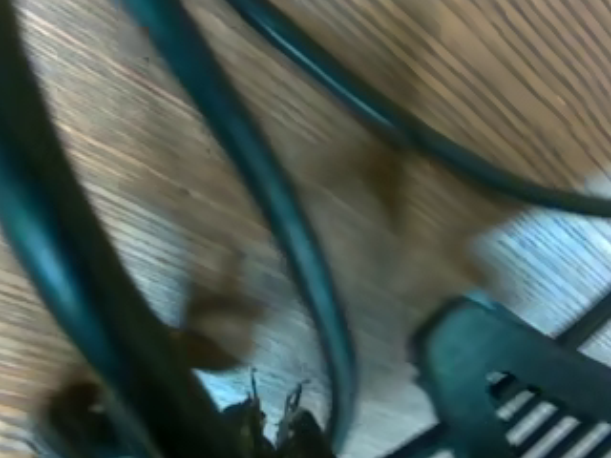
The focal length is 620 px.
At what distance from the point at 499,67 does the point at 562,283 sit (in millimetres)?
82

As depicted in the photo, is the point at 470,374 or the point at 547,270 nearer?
the point at 470,374

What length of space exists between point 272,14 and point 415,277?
0.084m

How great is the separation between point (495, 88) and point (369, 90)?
0.105 feet

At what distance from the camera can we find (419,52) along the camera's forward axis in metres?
0.130

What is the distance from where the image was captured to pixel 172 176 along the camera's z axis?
0.126 meters

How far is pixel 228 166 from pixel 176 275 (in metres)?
0.029

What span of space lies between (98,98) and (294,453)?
0.238 feet

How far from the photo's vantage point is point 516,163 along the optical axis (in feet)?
0.516

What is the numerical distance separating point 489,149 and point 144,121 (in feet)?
0.272

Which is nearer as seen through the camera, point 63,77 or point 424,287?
point 63,77

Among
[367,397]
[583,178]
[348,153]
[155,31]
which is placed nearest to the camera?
[155,31]

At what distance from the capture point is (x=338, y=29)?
121mm

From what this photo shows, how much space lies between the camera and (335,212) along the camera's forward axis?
14.6 centimetres

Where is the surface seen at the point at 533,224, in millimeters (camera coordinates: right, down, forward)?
(62, -1, 172)

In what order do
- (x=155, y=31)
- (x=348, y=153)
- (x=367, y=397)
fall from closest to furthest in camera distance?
(x=155, y=31)
(x=348, y=153)
(x=367, y=397)

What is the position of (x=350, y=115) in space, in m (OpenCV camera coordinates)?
(0.009, -0.024, 0.133)

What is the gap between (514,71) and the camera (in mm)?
141

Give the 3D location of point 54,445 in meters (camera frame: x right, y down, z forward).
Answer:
(-0.060, 0.052, 0.145)

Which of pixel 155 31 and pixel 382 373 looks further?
pixel 382 373

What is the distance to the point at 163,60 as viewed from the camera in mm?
111

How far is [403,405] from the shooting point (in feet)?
0.653

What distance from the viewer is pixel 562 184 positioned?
0.168 meters
